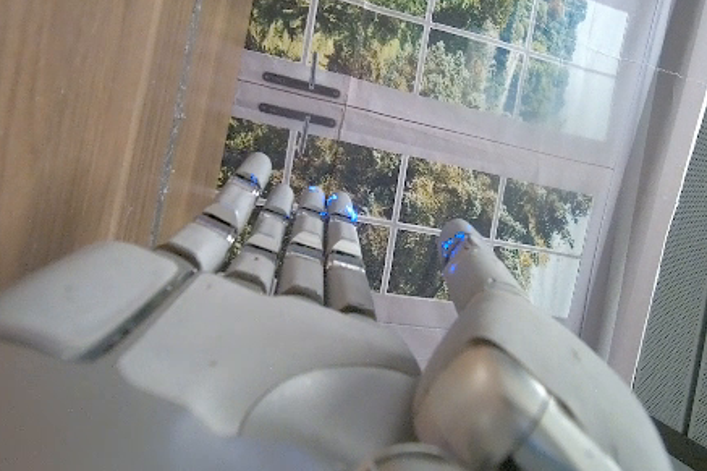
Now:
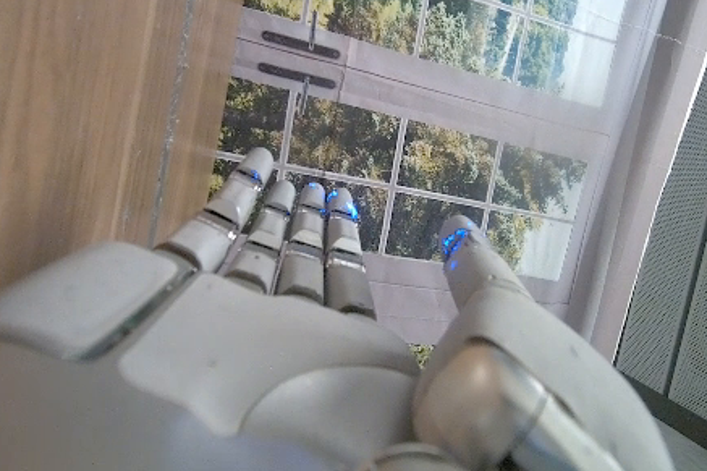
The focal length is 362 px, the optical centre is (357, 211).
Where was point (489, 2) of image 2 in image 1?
[488, 40]
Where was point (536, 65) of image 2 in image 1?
[537, 100]
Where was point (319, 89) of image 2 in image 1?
[320, 128]
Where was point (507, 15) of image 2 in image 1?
[506, 52]
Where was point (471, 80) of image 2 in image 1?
[472, 116]
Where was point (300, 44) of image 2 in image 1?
[300, 84]
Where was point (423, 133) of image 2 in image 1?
[424, 169]
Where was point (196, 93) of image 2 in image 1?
[194, 139]
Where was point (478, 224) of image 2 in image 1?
hidden
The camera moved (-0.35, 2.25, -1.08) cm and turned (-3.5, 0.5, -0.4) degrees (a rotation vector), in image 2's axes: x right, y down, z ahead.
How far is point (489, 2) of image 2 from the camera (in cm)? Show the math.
In image 1: (488, 40)
Lens distortion: small, but non-square pixels can throw off triangulation
Depth ≈ 64.6 cm
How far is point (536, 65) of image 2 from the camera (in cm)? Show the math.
In image 1: (537, 100)
Lens distortion: small, but non-square pixels can throw off triangulation
Depth ≈ 67.9 cm
